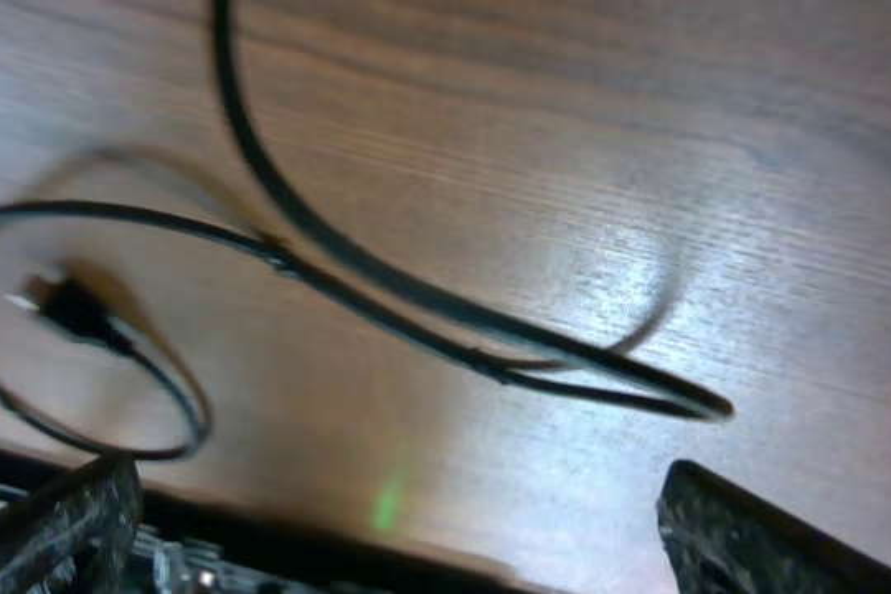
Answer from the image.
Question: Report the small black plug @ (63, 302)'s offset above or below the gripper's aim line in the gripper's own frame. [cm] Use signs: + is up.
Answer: -3.0

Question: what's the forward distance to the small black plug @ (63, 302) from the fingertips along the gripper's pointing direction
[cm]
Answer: 13.9

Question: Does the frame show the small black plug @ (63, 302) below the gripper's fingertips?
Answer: no

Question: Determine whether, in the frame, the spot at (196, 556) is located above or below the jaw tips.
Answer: below

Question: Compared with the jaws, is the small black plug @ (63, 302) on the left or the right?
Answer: left

